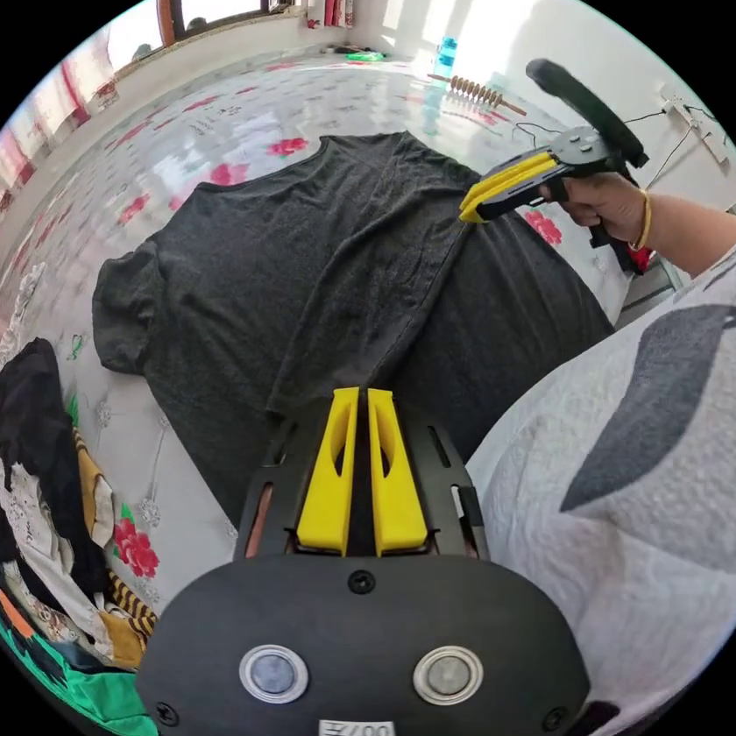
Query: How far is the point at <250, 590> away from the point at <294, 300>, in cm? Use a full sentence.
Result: The 3D distance between the point at <250, 590> and the point at <294, 300> comes to 25.1 cm.
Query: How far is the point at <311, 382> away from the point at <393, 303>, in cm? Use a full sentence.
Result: The 3D distance between the point at <311, 382> and the point at <393, 303> comes to 11.8 cm.
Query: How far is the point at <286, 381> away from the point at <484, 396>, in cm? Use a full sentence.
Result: The 3D distance between the point at <286, 381> and the point at <484, 396> comes to 20.4 cm.
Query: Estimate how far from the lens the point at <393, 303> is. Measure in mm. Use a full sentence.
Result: The distance between the lens and the point at <393, 303> is 257 mm.
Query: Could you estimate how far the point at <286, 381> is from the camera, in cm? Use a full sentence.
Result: From the lens, the point at <286, 381> is about 23.2 cm away.
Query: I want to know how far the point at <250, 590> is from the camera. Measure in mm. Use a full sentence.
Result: The point at <250, 590> has a depth from the camera of 37 mm.
